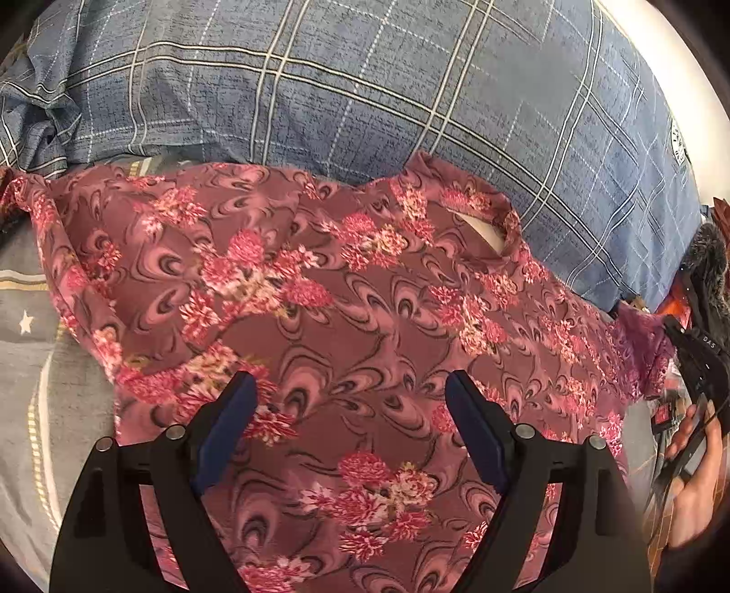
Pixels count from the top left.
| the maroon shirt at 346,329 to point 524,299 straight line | 170 mm |
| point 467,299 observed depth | 188 mm |
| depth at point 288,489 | 101 mm |
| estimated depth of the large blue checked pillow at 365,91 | 183 mm |
